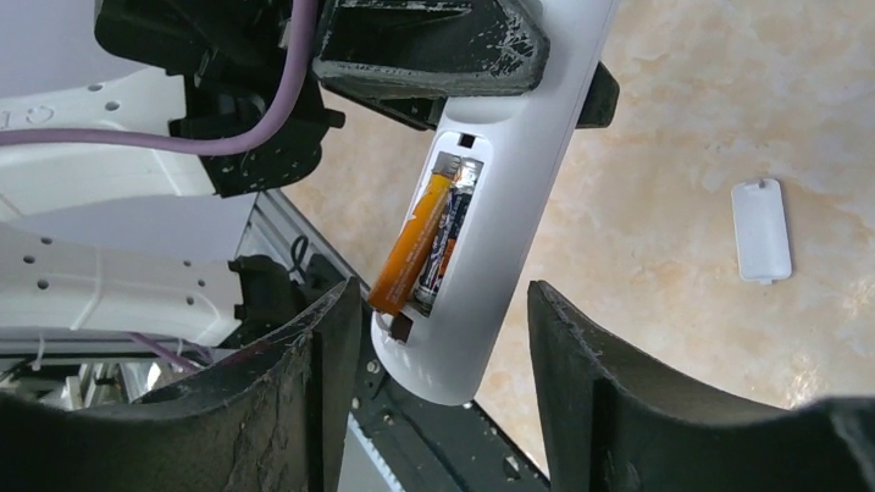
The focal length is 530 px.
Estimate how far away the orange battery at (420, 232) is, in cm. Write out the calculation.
True size ≈ 4.8 cm
Opposite edges: (381, 311), (457, 159)
Apparent size = √((457 - 381)² + (311 - 159)²) = 170 px
Distance from the camera = focal length · true size / apparent size = 530 · 4.8 / 170 = 15.0 cm
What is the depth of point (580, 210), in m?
0.408
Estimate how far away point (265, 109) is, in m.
0.277
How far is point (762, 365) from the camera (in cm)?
30.5
